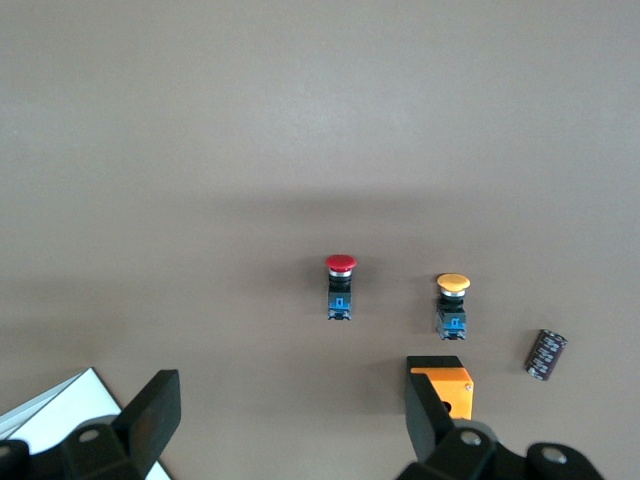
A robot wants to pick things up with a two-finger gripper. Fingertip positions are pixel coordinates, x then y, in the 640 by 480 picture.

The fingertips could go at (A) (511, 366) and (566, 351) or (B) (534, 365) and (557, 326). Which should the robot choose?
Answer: A

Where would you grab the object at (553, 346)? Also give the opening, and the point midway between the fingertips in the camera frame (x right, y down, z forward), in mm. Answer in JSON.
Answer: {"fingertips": [[518, 345], [567, 355]], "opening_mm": 70, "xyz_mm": [298, 148, 519]}

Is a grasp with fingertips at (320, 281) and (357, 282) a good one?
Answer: Yes

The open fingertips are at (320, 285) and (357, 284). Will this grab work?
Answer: Yes

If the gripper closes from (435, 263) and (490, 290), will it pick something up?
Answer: No

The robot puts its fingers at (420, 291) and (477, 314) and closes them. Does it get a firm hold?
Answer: Yes

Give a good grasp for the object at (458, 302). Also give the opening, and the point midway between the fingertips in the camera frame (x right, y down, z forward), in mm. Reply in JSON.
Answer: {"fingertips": [[428, 304], [467, 303]], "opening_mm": 50, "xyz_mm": [165, 82, 507]}

